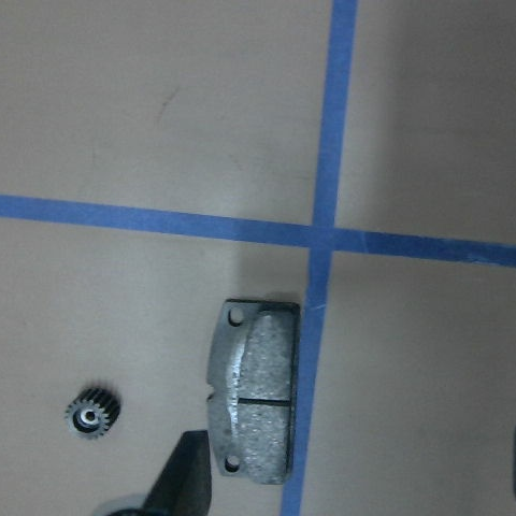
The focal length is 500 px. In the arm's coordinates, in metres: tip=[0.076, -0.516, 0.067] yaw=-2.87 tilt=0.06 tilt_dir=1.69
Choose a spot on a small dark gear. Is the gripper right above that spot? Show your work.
Small dark gear: pixel (91, 414)
Spot straight below the gripper: (349, 356)
Error right in the image ~ -0.123 m
Error up in the image ~ -0.027 m
Image right, in the arm's axes = (cos(yaw), sin(yaw)) = (cos(-2.87), sin(-2.87)) = (-0.963, -0.268)
Image up, in the arm's axes = (-sin(yaw), cos(yaw)) = (0.268, -0.963)
Move = error right * image right + error up * image up = -0.123 * (-0.963, -0.268) + (-0.027) * (0.268, -0.963) = (0.111, 0.059) m
Goal = tip + move = (0.076, -0.516) + (0.111, 0.059) = (0.187, -0.457) m
Distance to move = sqrt(0.111**2 + 0.059**2) = 0.126 m
Lined up (within 0.02 m)? 0.126 >= 0.02, so no
